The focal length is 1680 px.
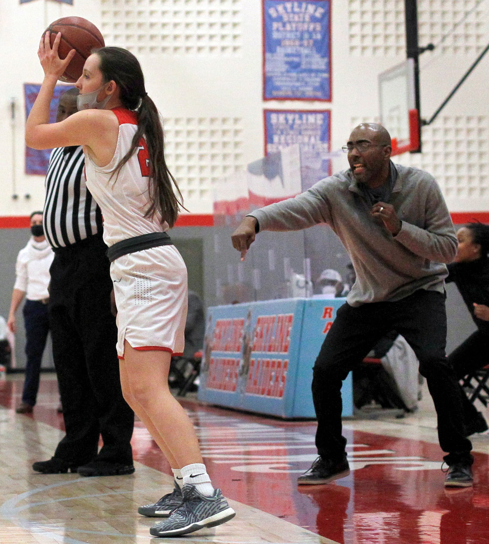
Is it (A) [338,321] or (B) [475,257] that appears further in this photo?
(B) [475,257]

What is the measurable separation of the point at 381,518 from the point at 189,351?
556 inches

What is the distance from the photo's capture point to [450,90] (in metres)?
31.5

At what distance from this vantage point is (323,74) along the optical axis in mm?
31078

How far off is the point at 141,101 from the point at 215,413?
9573 mm

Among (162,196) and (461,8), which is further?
(461,8)

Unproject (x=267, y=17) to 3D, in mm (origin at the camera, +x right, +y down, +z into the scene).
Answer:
(419, -4633, 30594)

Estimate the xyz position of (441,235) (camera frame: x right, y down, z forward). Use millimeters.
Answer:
(933, -174, 7937)

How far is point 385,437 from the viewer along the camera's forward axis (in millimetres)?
12047

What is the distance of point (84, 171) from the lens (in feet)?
26.9

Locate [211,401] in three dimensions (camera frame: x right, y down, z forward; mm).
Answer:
(-351, 1369, 17781)

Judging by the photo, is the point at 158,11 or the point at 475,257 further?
the point at 158,11

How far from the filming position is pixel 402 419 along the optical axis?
1469 centimetres

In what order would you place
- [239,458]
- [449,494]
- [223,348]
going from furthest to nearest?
[223,348] > [239,458] > [449,494]

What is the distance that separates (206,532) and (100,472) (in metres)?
2.61

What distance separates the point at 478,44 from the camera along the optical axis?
103 feet

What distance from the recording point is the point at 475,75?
31687 millimetres

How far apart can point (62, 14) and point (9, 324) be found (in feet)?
44.2

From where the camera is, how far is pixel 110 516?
664 centimetres

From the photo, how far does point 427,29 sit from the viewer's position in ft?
103

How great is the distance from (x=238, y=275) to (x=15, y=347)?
1211 centimetres

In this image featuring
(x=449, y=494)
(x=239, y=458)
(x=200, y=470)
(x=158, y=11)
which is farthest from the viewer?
(x=158, y=11)

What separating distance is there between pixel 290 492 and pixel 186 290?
1.67 meters
